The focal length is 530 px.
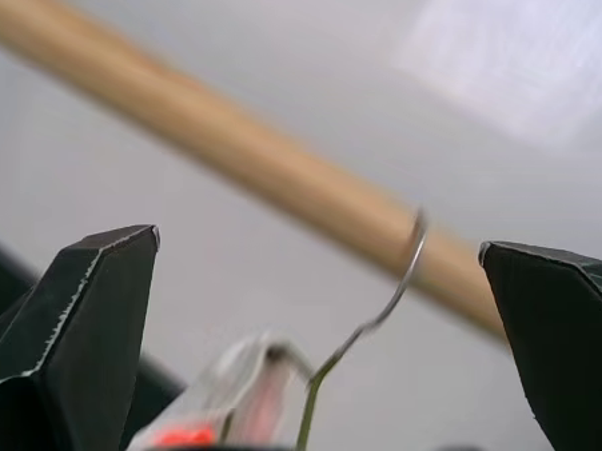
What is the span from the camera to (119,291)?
8.3 centimetres

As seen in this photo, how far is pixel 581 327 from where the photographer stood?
78 millimetres

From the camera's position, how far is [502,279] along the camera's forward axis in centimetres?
10.0

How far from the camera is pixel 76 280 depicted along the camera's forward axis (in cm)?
7.1

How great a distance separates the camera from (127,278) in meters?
0.09

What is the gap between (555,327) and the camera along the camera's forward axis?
8.4 cm

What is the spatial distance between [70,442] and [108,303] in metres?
0.02

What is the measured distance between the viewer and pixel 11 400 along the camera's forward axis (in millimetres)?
59

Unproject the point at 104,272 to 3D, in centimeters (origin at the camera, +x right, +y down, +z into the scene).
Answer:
(-2.8, 0.7, 7.6)

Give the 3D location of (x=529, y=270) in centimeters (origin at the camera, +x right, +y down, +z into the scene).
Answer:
(3.9, 0.8, 9.2)

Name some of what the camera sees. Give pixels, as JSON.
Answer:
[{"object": "round pale wooden rod", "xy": [183, 123]}, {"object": "wire hanger", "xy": [381, 316]}]

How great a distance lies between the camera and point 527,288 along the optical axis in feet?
0.30
